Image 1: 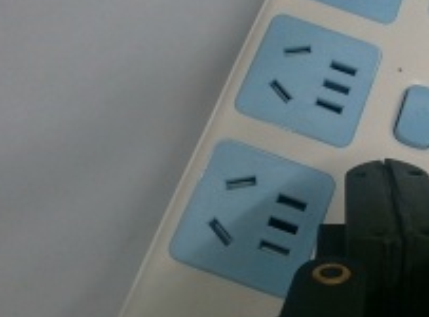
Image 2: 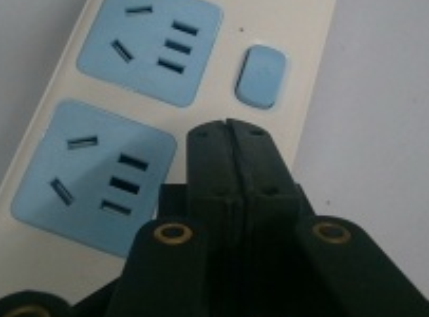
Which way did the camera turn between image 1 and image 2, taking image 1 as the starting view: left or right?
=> right
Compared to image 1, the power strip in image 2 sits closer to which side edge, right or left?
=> left
